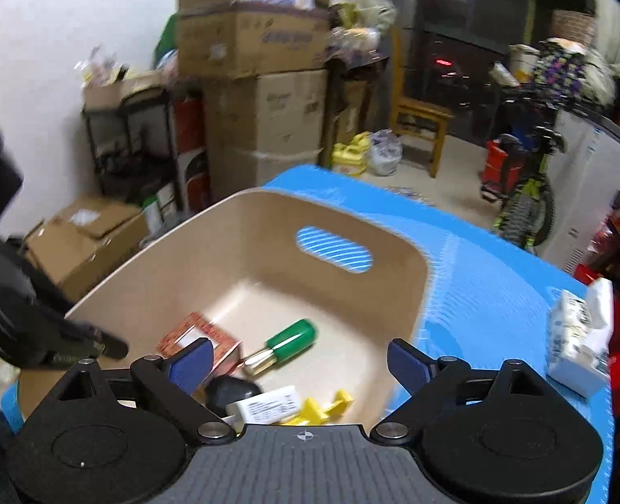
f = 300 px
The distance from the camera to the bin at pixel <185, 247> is 25.7 centimeters.
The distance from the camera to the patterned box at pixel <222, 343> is 24.9 centimeters.
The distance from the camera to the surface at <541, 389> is 6.3 centimeters.
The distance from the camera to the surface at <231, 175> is 103.2 centimeters.
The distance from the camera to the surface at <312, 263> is 32.4 centimeters.
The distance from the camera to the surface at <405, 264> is 26.1 centimeters.
